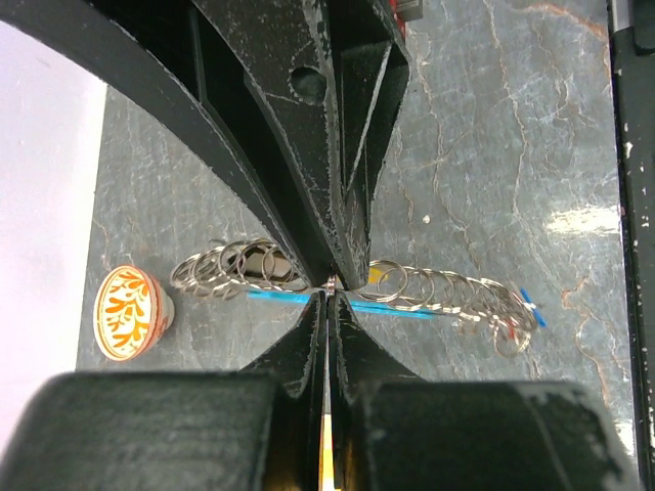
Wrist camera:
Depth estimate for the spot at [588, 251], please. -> 12.1 inches
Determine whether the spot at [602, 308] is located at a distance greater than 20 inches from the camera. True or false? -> false
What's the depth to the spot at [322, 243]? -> 4.9 inches
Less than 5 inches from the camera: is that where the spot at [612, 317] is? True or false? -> false
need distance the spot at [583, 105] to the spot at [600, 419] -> 14.4 inches
